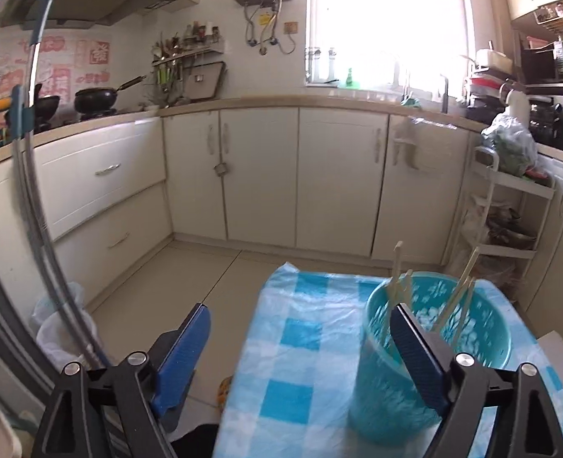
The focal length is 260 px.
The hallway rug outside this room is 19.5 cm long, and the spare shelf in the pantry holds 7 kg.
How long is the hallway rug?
19.5 cm

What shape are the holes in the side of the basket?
Small teardrops or ovals

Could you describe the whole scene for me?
This is a kitchen with white cabinets and drawers running under a long countertop, lit by a bright window. Pans sit at the left, and a white rack holding bags and other items stands at the right. In front, a teal basket of light-coloured sticks sits on a blue-and-white checked surface, with dark gripper fingers at the lower edge.

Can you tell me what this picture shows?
It shows a kitchen with white cabinets, seen over a checked tabletop that holds a teal basket with some sticks in it.

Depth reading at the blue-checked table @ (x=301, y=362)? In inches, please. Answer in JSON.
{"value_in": 11.7}

